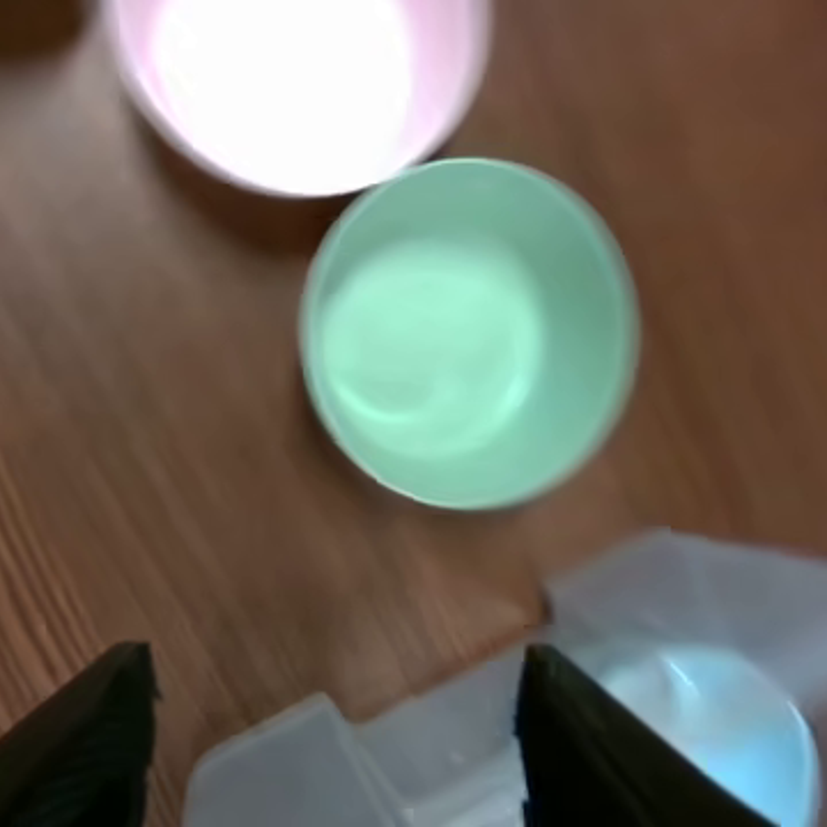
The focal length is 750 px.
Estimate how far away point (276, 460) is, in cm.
29.1
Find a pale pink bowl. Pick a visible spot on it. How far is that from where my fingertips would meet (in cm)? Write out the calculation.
Where the fingertips would meet: pixel (334, 679), depth ≈ 9.5 cm
Pale pink bowl: pixel (306, 93), depth ≈ 28.1 cm
Forward = object depth - fingertip depth = 28.1 - 9.5 = 18.6 cm
Right of the fingertips ≈ -1.2 cm
Down from the fingertips ≈ -15.6 cm
Straight-line distance = sqrt(forward^2 + right^2 + down^2) = sqrt(18.6^2 + (-1.2)^2 + (-15.6)^2) = 24.3 cm
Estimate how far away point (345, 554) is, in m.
0.30
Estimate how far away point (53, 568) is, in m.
0.28
